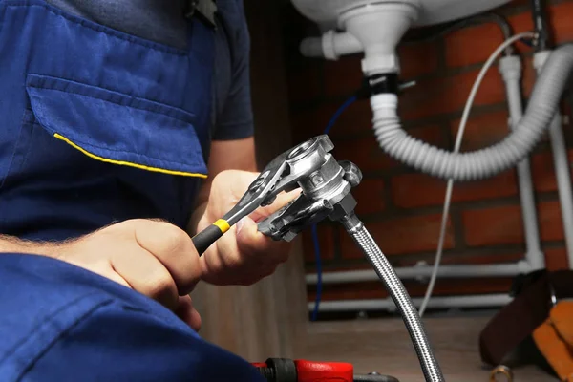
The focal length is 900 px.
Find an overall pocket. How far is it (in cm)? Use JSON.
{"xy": [116, 126], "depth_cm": 90.2}
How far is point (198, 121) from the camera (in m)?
0.992
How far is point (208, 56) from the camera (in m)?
1.007
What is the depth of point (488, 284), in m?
1.315
